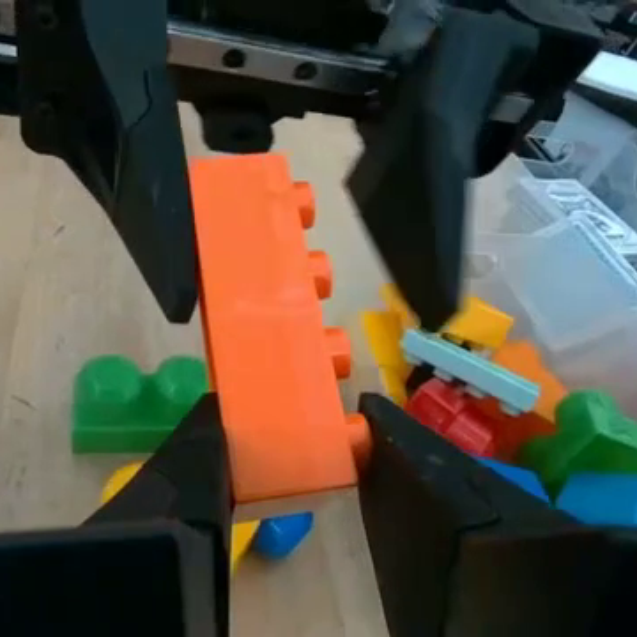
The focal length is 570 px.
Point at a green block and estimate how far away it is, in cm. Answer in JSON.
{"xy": [133, 406], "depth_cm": 23.9}
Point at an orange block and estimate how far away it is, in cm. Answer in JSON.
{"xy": [278, 356], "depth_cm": 9.4}
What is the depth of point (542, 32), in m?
0.15
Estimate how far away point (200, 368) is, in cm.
25.1
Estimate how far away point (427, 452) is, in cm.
8.0
